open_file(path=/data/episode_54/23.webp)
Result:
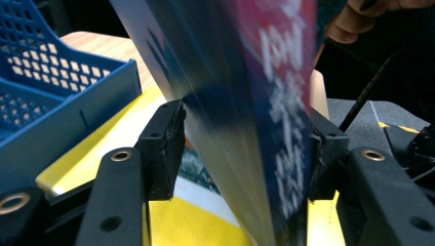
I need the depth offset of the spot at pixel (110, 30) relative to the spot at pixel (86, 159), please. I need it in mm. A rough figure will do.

1215 mm

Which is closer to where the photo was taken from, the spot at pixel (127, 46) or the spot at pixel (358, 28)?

The spot at pixel (358, 28)

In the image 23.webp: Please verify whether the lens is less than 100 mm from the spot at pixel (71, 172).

No

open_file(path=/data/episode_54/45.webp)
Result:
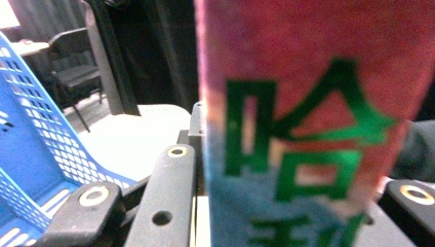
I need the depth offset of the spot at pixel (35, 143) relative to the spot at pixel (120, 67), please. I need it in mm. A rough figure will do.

-1109 mm

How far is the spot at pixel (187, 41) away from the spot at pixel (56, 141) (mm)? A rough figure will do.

1039 mm

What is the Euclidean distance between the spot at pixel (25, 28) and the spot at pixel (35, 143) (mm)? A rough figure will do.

2157 mm

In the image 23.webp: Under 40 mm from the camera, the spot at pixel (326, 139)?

No

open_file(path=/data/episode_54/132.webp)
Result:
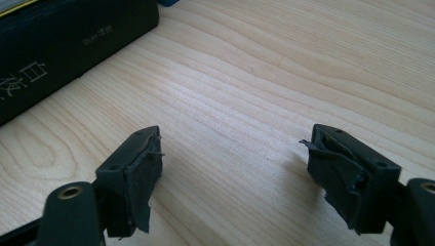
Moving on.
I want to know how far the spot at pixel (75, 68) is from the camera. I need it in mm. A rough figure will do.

126 mm

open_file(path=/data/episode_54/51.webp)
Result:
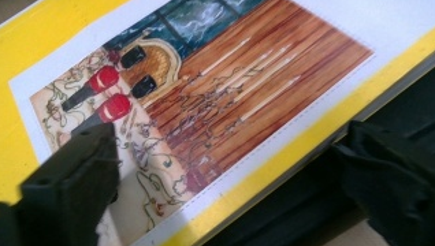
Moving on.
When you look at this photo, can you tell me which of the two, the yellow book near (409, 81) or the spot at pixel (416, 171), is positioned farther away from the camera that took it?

The yellow book near (409, 81)

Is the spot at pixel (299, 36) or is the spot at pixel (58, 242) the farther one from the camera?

The spot at pixel (299, 36)

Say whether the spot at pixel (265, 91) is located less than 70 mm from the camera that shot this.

No

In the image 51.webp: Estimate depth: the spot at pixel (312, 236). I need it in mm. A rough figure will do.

107 mm

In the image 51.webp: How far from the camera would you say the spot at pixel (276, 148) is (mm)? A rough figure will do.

94 mm

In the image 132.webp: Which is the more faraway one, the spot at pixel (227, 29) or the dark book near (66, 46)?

The spot at pixel (227, 29)

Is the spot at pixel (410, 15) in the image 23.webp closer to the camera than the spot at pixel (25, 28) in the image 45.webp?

Yes

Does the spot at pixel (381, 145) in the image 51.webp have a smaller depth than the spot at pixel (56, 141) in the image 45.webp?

Yes

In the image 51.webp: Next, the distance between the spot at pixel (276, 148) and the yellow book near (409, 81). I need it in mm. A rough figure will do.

49 mm

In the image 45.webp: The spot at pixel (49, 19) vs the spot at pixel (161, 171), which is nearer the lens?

The spot at pixel (161, 171)

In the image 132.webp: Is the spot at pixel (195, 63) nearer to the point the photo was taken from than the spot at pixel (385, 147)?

No

